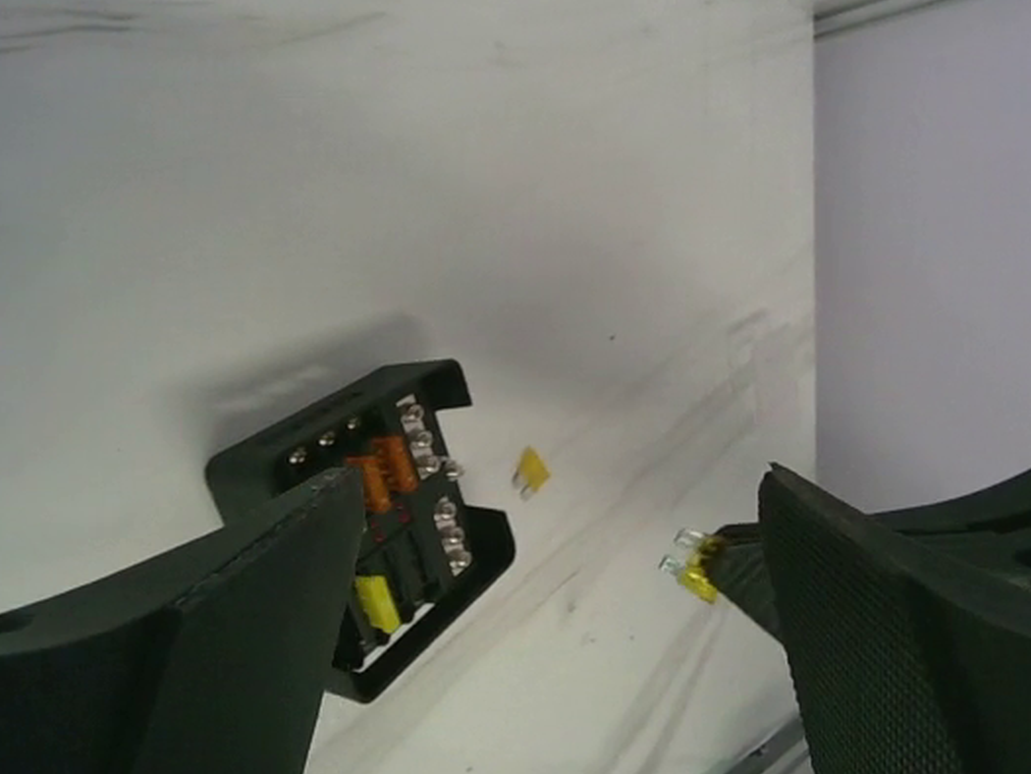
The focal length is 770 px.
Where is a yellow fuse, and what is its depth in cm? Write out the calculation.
Pixel: (374, 588)
Endpoints: (367, 576), (388, 631)
Apparent size = sqrt((388 - 367)^2 + (631 - 576)^2) = 59 px
Actual size ≈ 1.9 cm
Depth = focal length * actual size / apparent size = 770 * 1.9 / 59 = 24.8 cm
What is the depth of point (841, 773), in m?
0.107
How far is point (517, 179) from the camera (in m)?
0.362
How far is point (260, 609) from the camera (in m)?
0.102
